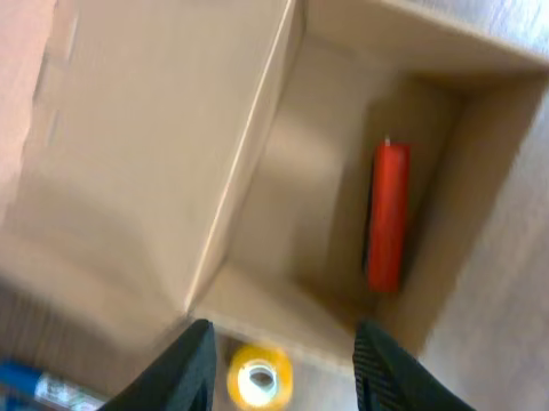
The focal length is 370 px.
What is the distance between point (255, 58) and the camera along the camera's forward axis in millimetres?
181

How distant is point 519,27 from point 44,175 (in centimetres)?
33.3

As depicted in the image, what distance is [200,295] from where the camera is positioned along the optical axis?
22.4 cm

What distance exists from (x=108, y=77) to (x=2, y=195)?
102 mm

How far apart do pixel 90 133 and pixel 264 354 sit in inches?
8.32

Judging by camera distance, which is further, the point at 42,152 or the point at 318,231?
the point at 318,231

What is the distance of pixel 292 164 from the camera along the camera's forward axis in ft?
0.947

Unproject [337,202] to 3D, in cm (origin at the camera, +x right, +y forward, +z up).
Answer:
(5.0, 29.1, 0.2)

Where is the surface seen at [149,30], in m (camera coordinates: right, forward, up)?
(-0.065, 0.194, 0.091)

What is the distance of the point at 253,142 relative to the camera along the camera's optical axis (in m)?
0.226

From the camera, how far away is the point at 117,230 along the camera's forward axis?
0.212 metres

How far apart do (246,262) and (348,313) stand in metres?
0.090

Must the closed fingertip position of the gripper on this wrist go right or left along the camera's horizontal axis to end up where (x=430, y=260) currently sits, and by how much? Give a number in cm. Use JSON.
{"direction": "right", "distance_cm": 9.5}

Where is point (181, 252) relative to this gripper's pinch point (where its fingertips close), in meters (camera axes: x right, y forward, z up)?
(-0.053, 0.109, 0.008)

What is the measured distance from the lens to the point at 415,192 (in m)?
0.284

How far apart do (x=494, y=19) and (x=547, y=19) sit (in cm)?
3.7

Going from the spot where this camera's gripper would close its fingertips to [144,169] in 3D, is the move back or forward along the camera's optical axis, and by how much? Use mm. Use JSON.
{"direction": "forward", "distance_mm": 108}

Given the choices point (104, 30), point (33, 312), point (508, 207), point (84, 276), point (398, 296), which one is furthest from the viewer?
point (33, 312)

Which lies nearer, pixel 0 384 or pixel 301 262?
pixel 301 262

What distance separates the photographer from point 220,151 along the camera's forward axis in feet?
0.630

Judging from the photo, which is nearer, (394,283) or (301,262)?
(394,283)

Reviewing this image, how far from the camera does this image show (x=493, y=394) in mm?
312

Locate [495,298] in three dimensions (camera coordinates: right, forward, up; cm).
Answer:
(18.2, 29.6, -7.7)

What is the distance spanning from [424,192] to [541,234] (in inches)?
3.98

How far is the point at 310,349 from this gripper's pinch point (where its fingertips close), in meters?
0.125

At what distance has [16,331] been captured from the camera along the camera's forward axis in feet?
1.099

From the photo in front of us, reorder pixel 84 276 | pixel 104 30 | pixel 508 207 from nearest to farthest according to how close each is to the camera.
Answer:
pixel 104 30
pixel 84 276
pixel 508 207
